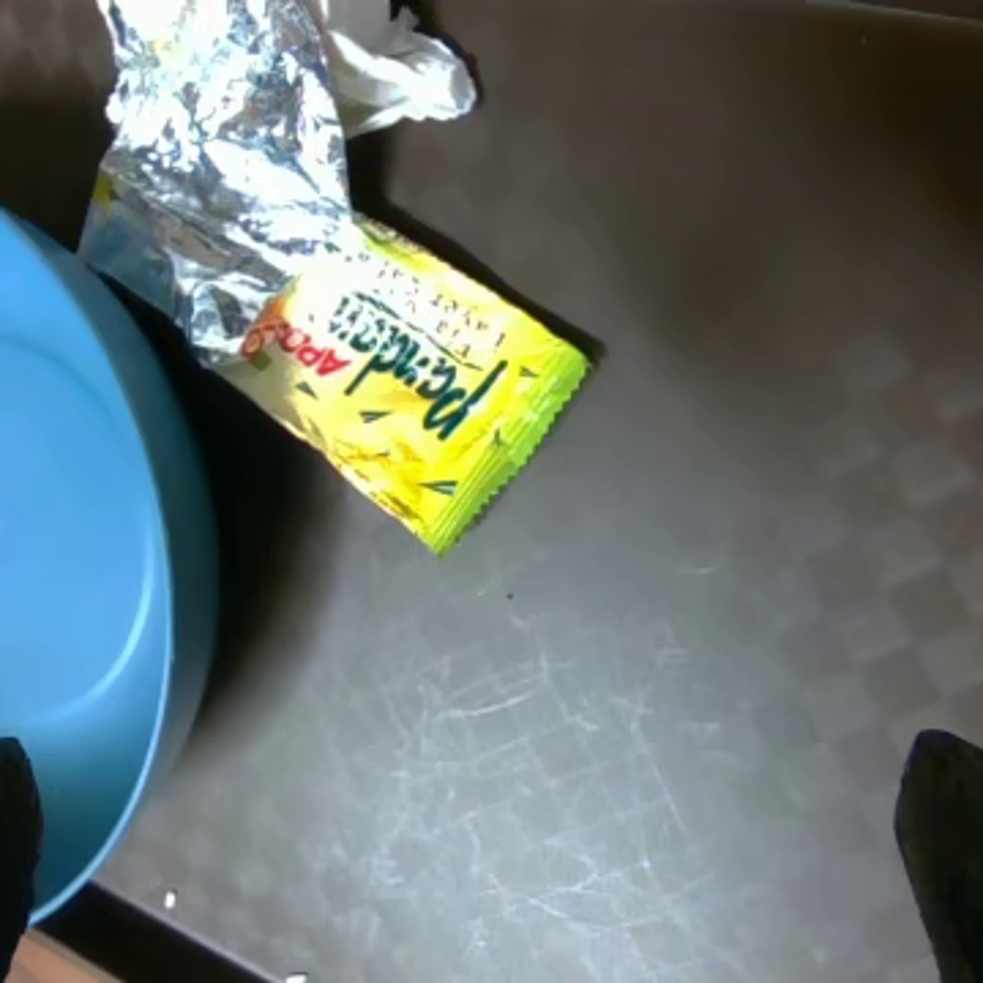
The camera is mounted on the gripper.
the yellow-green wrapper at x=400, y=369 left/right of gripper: Left
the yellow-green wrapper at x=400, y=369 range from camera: 8.4 inches
